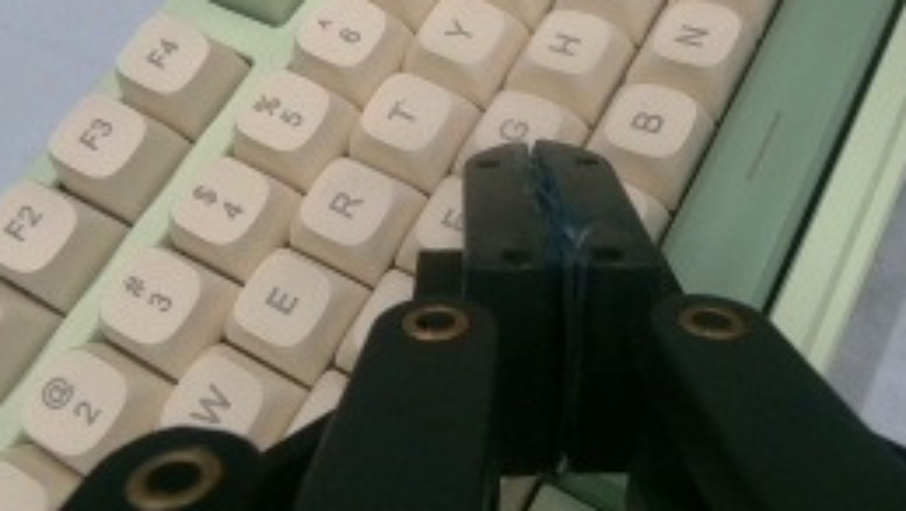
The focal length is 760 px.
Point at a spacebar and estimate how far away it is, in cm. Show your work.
Position in the image: (750, 197)
Edges: (766, 40), (862, 83)
Size in pixels = sqrt((862 - 766)^2 + (83 - 40)^2) = 105 px
Actual size: about 1.7 cm
Distance from the camera = focal length * actual size / size in pixels = 760 * 1.7 / 105 = 12.3 cm
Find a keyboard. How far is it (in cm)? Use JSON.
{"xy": [676, 5], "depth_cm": 13.1}
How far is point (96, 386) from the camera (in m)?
0.114
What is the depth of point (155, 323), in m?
0.118
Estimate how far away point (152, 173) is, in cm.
13.3
